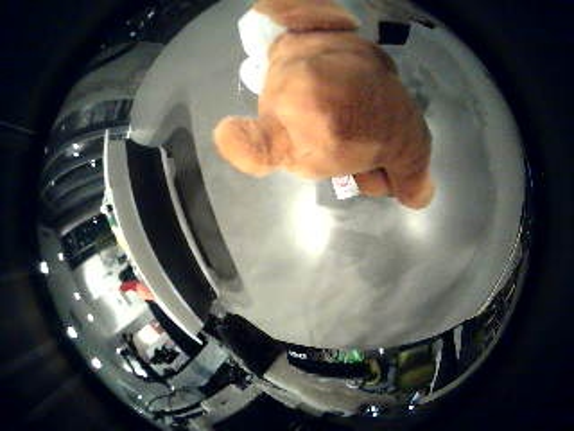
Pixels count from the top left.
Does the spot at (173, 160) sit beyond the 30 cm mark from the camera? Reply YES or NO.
NO.
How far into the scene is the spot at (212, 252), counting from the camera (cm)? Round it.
About 23 cm.
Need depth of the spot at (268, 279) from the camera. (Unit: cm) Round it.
About 19 cm.
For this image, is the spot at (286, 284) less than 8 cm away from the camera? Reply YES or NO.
NO.
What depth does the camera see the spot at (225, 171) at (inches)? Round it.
About 6 in.
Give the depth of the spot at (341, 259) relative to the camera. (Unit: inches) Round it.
About 6 in.
